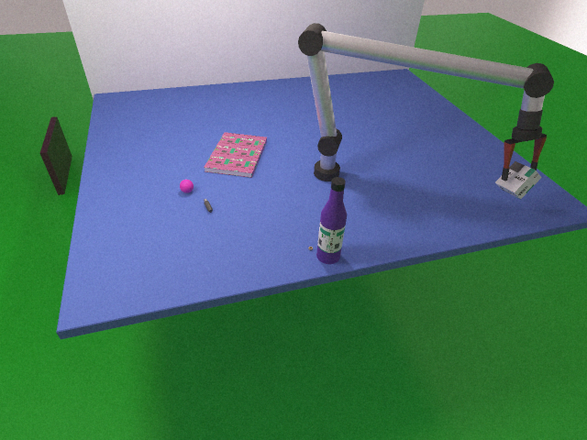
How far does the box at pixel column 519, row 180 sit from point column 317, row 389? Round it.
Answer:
1.0 m.
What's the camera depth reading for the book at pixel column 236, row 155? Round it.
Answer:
1.3 m.
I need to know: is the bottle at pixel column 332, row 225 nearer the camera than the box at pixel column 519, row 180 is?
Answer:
Yes.
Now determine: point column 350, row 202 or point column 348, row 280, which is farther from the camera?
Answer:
Point column 348, row 280.
